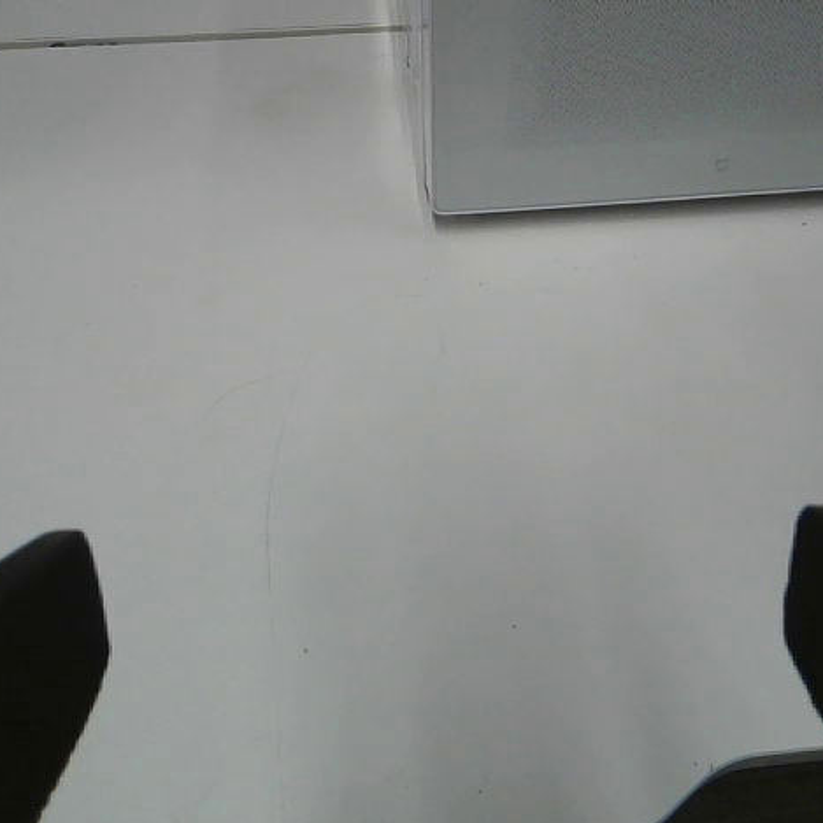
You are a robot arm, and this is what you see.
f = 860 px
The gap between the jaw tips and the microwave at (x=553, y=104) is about 41 cm.
